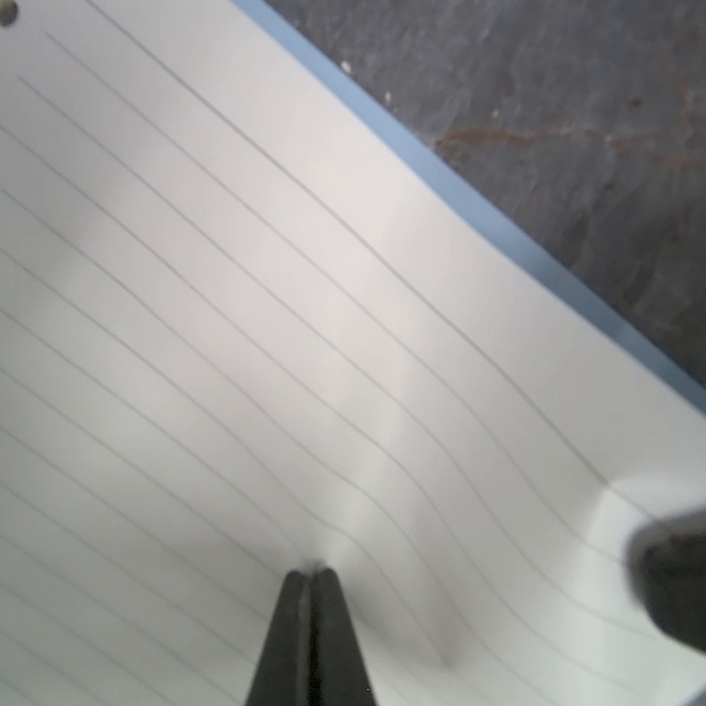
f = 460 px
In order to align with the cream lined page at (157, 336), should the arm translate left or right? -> left
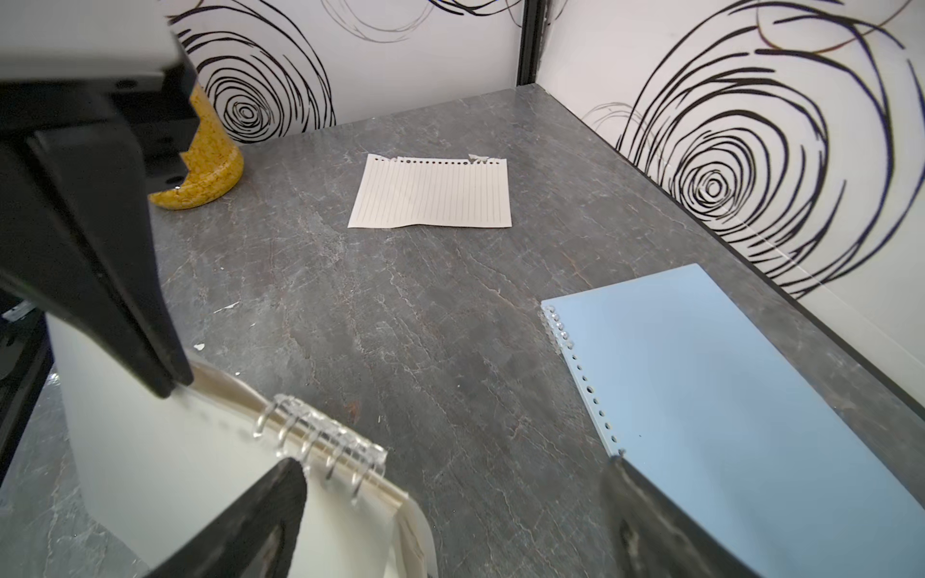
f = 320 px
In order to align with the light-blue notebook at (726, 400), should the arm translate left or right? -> right
